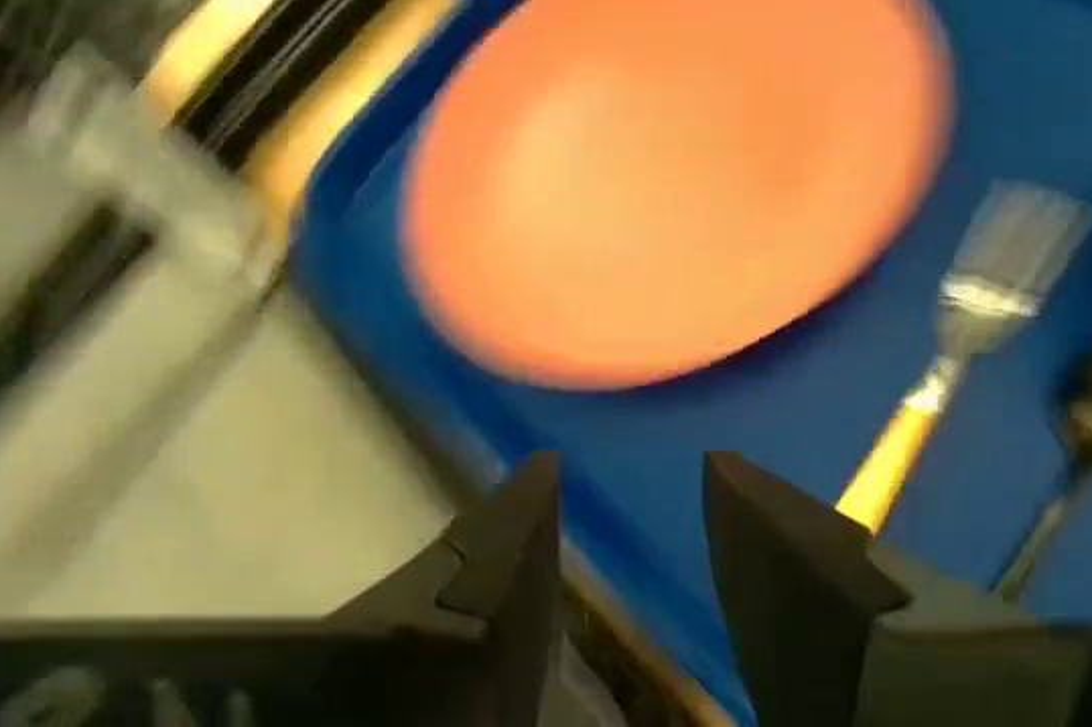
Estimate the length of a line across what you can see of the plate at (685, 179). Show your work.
Real size ≈ 25.6 cm
Edges: (408, 192), (924, 192)
Size in pixels = 924 - 408 = 516 px
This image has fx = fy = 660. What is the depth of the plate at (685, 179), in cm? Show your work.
Depth = focal length * real size / size in pixels = 660 * 25.6 / 516 = 32.7 cm
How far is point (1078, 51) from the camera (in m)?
0.259
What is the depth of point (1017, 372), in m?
0.230
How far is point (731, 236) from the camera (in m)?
0.283
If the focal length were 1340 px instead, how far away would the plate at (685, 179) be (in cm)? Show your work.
Depth = focal length * real size / size in pixels = 1340 * 25.6 / 516 = 66.5 cm
